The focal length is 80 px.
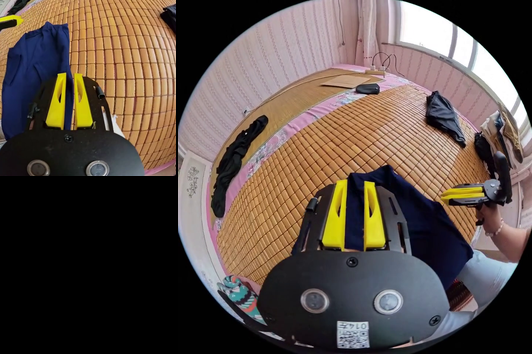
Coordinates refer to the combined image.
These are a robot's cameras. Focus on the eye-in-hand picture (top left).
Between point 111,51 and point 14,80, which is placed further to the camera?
point 14,80

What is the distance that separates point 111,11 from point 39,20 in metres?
0.33

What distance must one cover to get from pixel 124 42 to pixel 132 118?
182 mm

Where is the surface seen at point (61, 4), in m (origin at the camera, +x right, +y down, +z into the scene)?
(-0.102, -0.384, 0.239)

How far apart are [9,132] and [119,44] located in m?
0.59

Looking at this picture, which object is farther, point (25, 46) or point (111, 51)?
point (25, 46)

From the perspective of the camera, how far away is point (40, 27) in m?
0.25

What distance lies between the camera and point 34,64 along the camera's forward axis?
0.25 meters

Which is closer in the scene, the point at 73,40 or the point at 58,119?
the point at 58,119

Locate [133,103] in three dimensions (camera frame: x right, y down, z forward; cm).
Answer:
(10.4, 3.8, 17.6)

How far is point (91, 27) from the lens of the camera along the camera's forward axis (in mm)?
206

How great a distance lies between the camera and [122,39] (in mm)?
187

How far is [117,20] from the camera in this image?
188 mm

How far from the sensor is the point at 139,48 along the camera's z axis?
17.7 centimetres

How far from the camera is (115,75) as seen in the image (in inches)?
7.46

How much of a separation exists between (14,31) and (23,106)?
53.8cm

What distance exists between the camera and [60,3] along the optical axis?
24.1 cm

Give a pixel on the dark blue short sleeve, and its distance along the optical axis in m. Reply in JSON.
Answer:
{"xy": [36, 71], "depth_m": 0.243}
